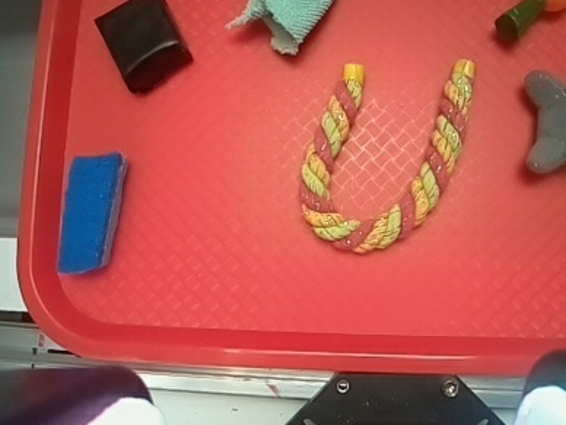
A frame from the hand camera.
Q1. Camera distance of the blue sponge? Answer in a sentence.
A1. From where the picture was taken, the blue sponge is about 28.1 cm away.

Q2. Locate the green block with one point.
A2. I can't answer that: there isn't a green block in the photo.

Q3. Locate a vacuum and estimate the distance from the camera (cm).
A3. There isn't a vacuum in this view.

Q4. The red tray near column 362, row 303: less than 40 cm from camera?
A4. Yes

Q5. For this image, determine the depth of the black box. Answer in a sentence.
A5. The black box is at a depth of 28.1 cm.

